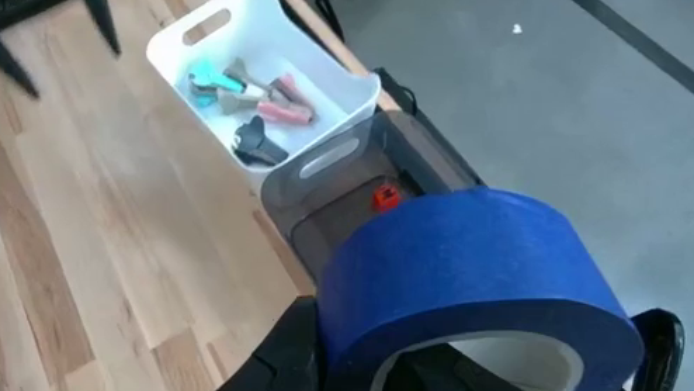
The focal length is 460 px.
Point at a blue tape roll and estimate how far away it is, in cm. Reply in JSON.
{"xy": [467, 272], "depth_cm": 7.0}
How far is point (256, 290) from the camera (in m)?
0.397
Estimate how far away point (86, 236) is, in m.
0.435
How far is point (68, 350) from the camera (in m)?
0.390
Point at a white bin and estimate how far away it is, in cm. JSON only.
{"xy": [260, 38], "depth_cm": 48.2}
